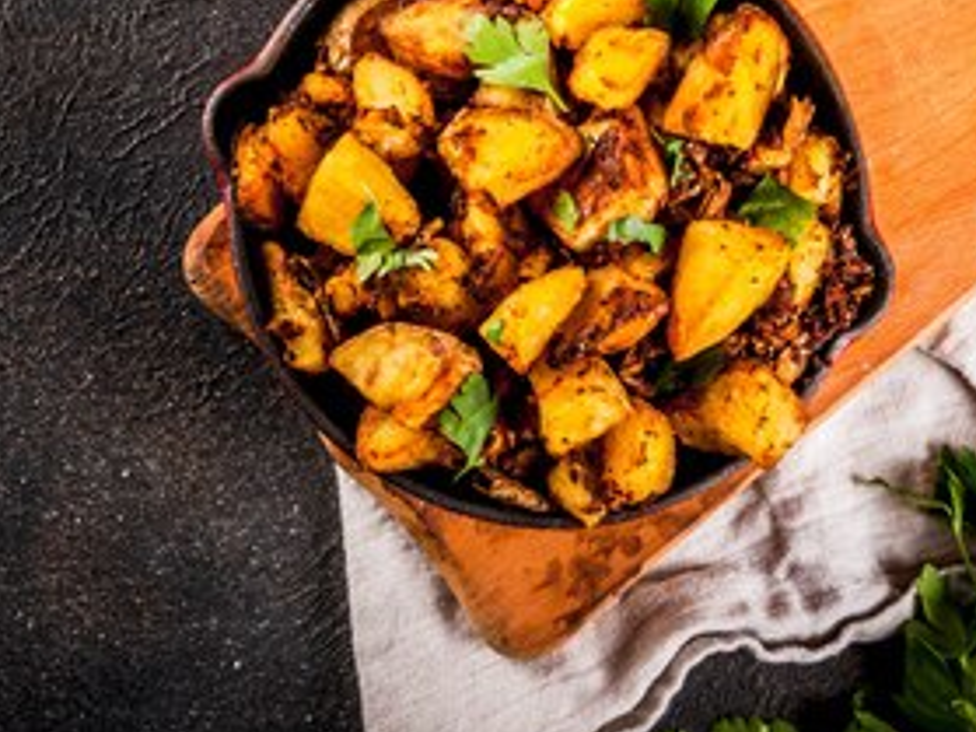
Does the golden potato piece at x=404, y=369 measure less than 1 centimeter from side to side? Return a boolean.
False
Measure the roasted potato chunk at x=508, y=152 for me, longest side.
The length of the roasted potato chunk at x=508, y=152 is about 3.6 centimeters.
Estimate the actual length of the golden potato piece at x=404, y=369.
At its longest, the golden potato piece at x=404, y=369 measures roughly 4.0 centimeters.
